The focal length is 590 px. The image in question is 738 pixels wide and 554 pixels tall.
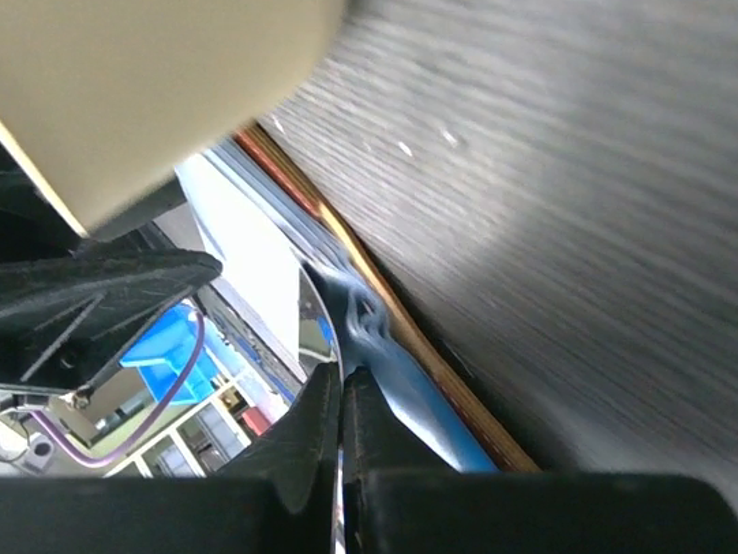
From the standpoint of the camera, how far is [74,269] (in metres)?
0.174

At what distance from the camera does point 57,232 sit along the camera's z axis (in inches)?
8.37

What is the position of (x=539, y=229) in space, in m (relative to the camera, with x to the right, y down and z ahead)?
(0.021, -0.006, 0.075)

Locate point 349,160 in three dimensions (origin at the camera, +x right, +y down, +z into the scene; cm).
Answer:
(-0.4, -2.1, 10.7)

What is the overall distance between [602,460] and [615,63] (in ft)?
0.228

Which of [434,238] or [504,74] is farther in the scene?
[434,238]

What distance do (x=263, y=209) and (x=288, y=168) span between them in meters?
0.017

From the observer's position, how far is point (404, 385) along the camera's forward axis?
0.127m

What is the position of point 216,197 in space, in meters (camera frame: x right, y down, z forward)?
(-0.042, -0.022, 0.164)

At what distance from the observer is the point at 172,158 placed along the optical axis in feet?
0.219

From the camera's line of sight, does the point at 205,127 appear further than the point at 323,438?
No

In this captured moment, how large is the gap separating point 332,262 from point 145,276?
78 mm

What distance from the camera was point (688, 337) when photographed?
65 mm

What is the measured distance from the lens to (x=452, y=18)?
0.065m

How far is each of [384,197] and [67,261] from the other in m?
0.118

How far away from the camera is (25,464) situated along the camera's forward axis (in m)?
0.941

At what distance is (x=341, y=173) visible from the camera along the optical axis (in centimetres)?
11.3

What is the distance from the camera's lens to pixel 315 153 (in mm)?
117

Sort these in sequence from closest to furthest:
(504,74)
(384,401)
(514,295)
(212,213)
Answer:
(504,74) → (514,295) → (384,401) → (212,213)

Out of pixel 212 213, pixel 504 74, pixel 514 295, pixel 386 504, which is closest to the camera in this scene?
pixel 386 504

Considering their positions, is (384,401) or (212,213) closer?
(384,401)

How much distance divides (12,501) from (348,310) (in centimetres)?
10.5
